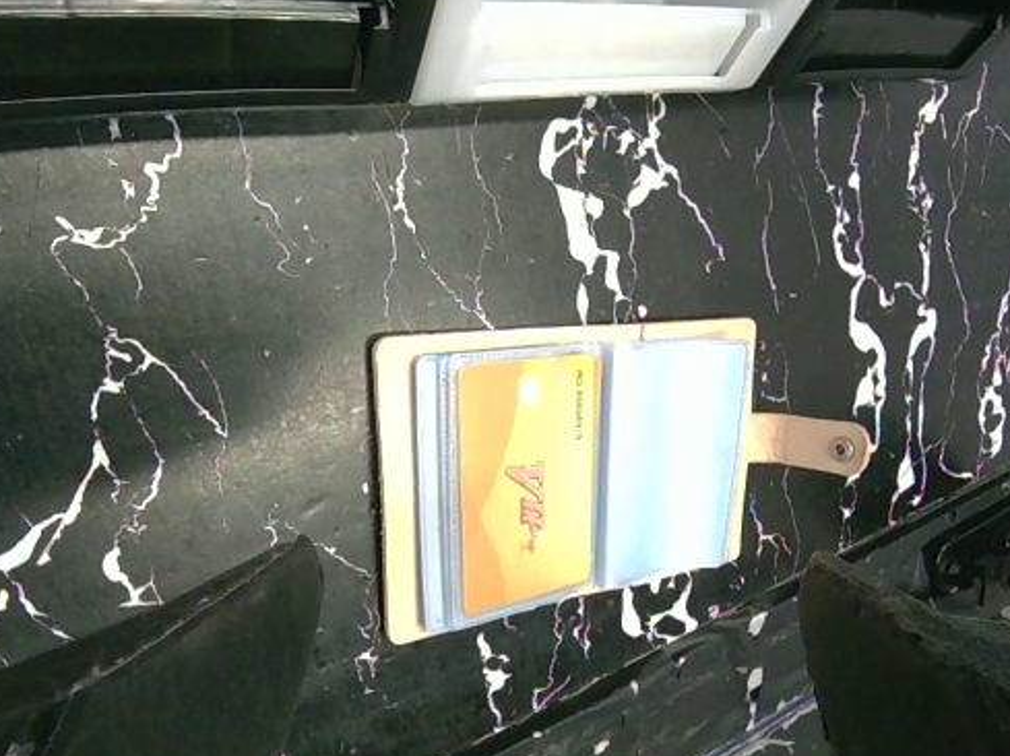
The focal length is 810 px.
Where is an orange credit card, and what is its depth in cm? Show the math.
Location: (527, 412)
Edge pixels: (528, 358), (528, 600)
Size in the image = 600 - 358 = 242 px
Real size ≈ 8.6 cm
Depth = focal length × real size / size in the image = 810 × 8.6 / 242 = 28.8 cm
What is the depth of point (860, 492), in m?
0.400
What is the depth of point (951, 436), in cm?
43.1
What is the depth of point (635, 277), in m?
0.297
